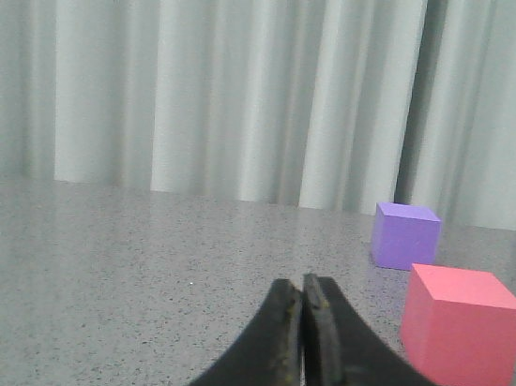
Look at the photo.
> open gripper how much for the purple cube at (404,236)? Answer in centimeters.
~6.9 centimeters.
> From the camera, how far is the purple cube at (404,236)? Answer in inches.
~19.4 inches.
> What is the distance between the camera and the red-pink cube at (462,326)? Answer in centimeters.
~29.5 centimeters.
